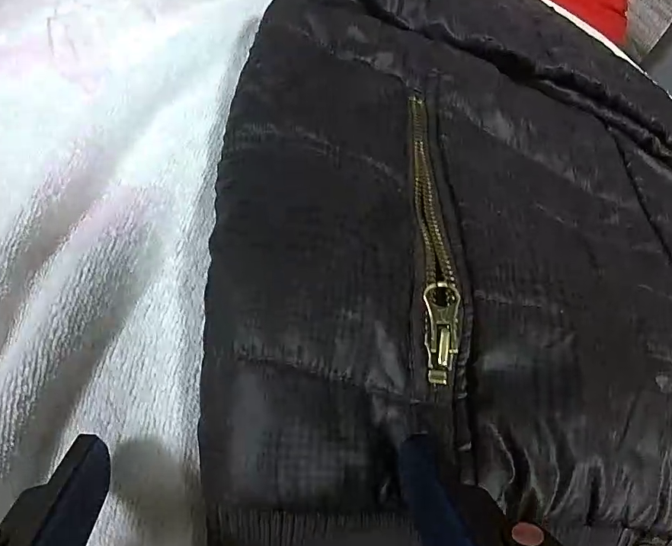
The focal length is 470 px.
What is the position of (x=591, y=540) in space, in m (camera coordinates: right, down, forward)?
(0.087, 0.080, 0.116)

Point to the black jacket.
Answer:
(516, 252)

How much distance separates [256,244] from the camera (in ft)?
0.44

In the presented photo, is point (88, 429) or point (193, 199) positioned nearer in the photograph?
point (88, 429)

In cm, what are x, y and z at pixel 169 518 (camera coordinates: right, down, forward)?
(-3.9, 6.0, 9.8)

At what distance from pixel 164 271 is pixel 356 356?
2.43 inches

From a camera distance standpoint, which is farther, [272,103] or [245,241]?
[272,103]

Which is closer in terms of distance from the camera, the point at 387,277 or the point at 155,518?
the point at 155,518

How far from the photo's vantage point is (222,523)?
0.320 ft

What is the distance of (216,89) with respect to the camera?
184 millimetres

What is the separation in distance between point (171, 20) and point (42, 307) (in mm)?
186

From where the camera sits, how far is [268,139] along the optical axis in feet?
0.52

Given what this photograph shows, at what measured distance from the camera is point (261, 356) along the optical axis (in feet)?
0.38

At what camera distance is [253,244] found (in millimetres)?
135

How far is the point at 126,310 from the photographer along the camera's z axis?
4.83 inches

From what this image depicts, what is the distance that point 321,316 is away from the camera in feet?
0.41

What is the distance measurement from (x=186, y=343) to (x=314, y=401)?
3.9cm

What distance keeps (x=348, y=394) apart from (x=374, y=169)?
3.21 inches
